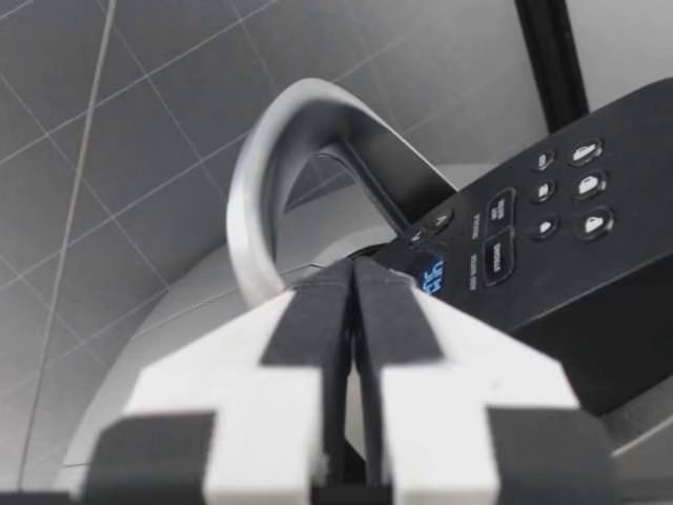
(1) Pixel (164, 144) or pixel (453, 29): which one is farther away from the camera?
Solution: Pixel (453, 29)
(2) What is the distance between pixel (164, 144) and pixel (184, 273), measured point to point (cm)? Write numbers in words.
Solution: Six centimetres
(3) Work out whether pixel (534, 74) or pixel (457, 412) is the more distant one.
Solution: Pixel (534, 74)
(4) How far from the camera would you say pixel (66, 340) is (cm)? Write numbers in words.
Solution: Thirty-one centimetres
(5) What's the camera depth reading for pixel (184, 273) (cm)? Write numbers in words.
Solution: Thirty-three centimetres
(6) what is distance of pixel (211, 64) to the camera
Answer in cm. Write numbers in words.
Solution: Thirty centimetres
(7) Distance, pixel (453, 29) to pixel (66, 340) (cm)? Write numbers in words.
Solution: Twenty-five centimetres
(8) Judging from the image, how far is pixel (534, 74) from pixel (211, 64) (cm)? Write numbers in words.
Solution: Nineteen centimetres
